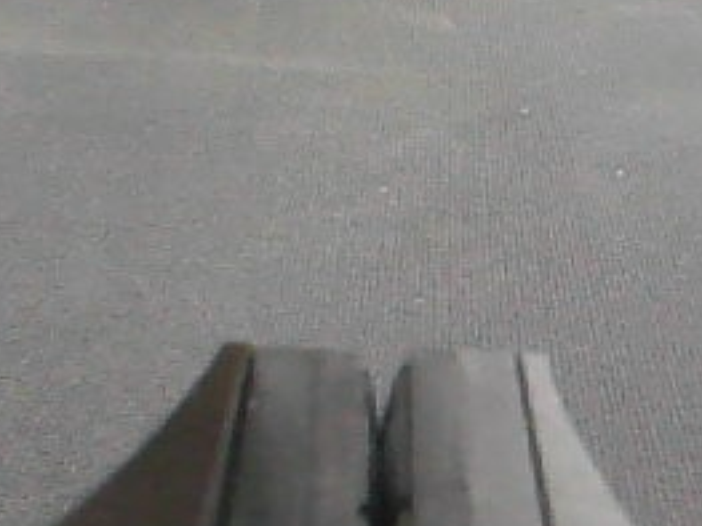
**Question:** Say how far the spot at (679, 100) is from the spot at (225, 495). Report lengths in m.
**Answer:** My estimate is 0.54 metres.

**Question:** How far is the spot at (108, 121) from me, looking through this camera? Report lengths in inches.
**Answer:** Approximately 21 inches.

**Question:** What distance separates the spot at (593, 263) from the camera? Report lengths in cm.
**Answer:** The depth is 45 centimetres.

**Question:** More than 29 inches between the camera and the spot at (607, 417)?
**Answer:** no

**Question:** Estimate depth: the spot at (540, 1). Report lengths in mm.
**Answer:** It's about 739 millimetres away.

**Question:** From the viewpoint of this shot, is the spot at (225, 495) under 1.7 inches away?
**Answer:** no

